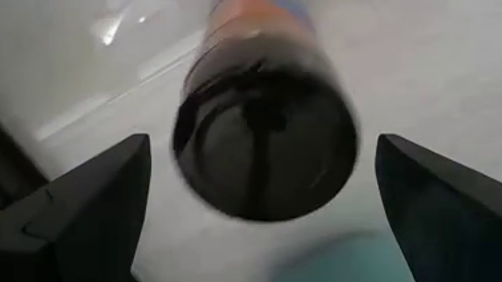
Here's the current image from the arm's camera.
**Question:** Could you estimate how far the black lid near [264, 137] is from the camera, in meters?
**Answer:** I'd say 0.100 m.

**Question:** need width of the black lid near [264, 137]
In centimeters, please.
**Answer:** My estimate is 4.1 cm.

